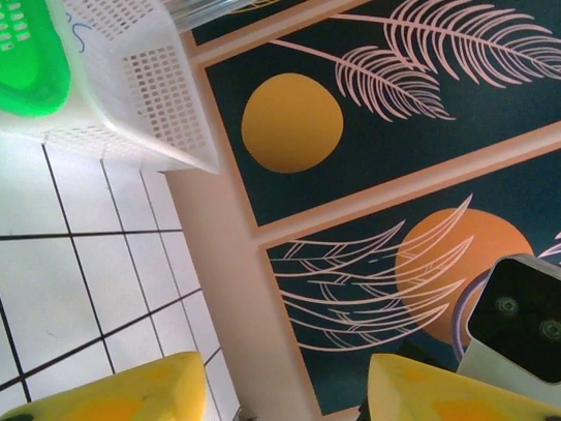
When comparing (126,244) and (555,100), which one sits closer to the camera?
(126,244)

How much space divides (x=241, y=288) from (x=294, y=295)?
0.315ft

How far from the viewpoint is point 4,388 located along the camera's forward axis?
25.8 centimetres

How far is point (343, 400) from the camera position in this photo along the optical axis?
699 mm

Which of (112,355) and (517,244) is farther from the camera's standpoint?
(517,244)

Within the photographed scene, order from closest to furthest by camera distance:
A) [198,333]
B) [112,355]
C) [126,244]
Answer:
[112,355], [126,244], [198,333]

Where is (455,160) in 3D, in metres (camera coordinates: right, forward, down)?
(0.293, 0.687, -0.083)

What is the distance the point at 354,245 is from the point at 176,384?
652 mm

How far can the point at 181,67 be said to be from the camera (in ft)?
2.022

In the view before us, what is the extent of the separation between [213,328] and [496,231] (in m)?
0.493

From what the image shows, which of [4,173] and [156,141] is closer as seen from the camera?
[4,173]

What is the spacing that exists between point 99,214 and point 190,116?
23.1 centimetres

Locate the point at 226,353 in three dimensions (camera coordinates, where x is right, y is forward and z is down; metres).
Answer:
(-0.095, 0.715, 0.253)

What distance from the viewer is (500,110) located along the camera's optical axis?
67.9 centimetres

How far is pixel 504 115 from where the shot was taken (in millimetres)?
678

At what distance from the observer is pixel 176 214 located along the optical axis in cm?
66.7

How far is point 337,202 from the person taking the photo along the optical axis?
2.343 feet

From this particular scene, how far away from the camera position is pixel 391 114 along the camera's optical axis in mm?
706

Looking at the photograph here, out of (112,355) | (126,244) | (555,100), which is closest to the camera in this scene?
(112,355)

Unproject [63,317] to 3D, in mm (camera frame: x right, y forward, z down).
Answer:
(-179, 332, 88)

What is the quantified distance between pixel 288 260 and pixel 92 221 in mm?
373

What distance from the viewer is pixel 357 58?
716 mm

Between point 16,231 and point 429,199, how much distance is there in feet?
1.950
